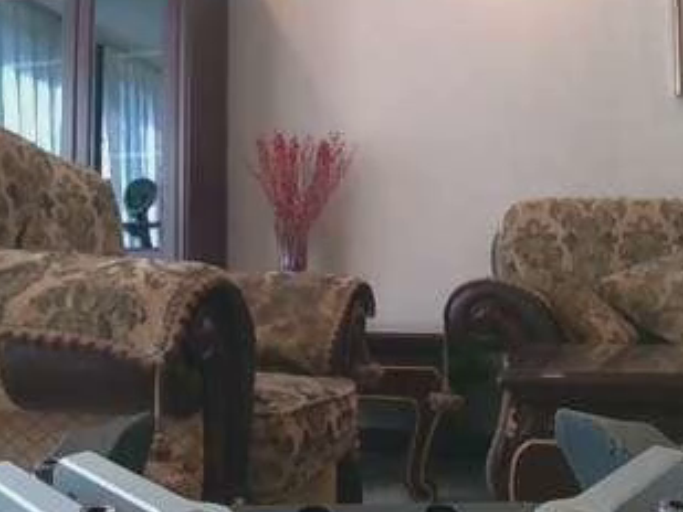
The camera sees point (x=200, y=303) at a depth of 1.135 metres.
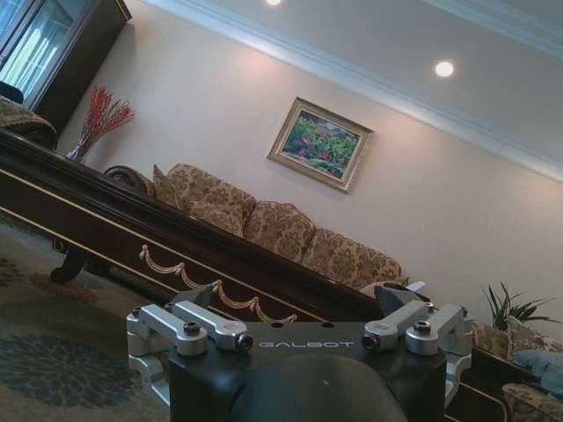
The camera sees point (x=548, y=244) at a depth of 2.981 metres.
